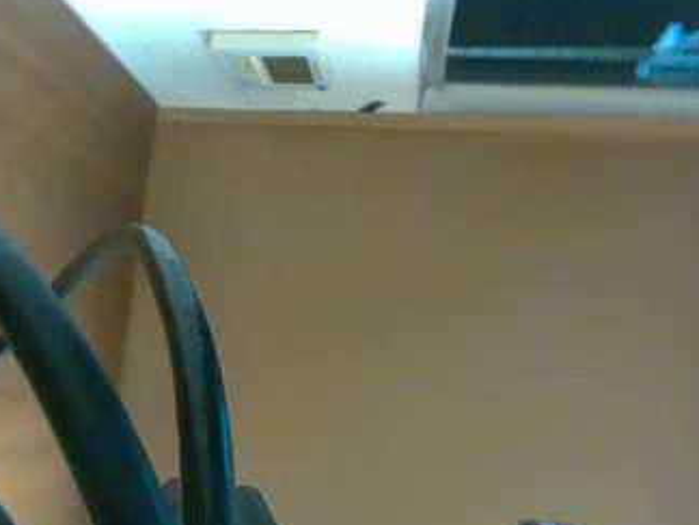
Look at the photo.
**Need depth of the spot at pixel <521, 214> from the camera.
[A] 165 cm
[B] 94 cm**
B

**Depth of the spot at pixel <305, 160> from the viewer?
[A] 153 cm
[B] 99 cm**
B

**Is the spot at pixel <210, 111> less than 60 cm out from the lens?
[A] No
[B] Yes**
A

**how far is it the spot at pixel <210, 111> to the spot at pixel <579, 195>
[A] 27 cm
[B] 175 cm
[C] 94 cm
[D] 51 cm**
D

